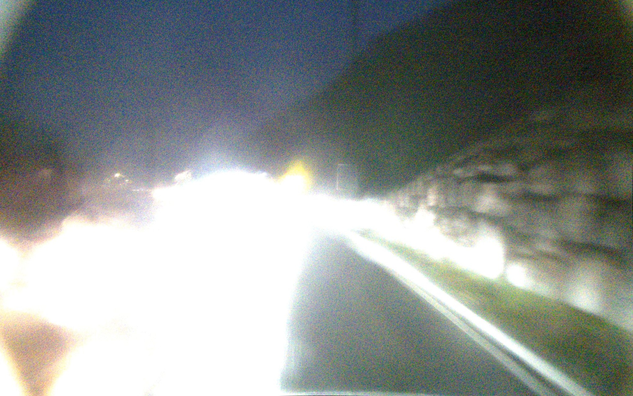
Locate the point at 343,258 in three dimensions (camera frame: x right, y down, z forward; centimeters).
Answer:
(55, 153, 1345)

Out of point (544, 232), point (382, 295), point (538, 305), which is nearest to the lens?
point (538, 305)

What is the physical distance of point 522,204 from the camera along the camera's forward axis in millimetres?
8107

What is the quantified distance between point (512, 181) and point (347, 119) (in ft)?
169

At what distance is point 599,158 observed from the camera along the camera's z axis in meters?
5.98

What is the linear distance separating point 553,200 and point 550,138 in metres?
0.85

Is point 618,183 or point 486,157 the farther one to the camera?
point 486,157

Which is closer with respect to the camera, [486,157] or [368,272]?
[486,157]

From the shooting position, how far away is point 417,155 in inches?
1147

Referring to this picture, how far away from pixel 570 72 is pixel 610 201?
11.2 metres

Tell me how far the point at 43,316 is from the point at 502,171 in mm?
7273

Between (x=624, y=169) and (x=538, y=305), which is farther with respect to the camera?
(x=538, y=305)

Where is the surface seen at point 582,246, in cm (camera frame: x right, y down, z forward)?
(311, 58, 636)

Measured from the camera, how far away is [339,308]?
7.48 m

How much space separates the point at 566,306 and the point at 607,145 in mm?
1841

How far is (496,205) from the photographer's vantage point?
30.3 ft

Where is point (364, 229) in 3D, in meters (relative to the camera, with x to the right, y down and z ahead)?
(1.82, 1.42, 22.60)

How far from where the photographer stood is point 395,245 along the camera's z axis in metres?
15.4

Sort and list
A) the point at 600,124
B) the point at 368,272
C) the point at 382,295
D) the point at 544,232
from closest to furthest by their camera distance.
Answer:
the point at 600,124 < the point at 544,232 < the point at 382,295 < the point at 368,272

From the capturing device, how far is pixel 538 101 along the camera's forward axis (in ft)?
60.9

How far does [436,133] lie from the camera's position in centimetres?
3050

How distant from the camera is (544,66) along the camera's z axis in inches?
783

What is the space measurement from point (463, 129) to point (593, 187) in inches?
731
